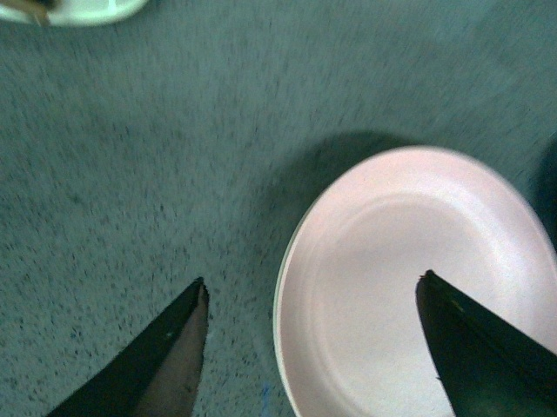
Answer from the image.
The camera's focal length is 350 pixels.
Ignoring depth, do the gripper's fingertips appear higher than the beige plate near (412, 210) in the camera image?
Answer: nope
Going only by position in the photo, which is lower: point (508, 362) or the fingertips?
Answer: point (508, 362)
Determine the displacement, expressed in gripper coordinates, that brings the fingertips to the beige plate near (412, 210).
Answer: right 9.8 centimetres, down 6.6 centimetres, forward 16.2 centimetres
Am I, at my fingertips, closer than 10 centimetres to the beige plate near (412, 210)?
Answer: nope
